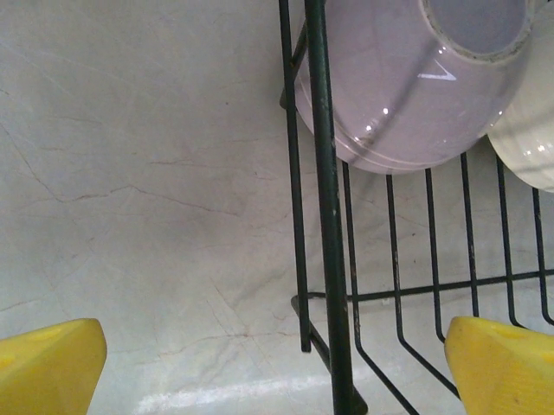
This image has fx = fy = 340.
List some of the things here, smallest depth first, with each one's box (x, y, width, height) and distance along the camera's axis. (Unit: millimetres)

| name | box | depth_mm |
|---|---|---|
| dark green wire rack | [279, 0, 275, 415] | 75 |
| light purple bowl | [296, 0, 239, 174] | 122 |
| cream ceramic bowl | [488, 3, 66, 189] | 180 |

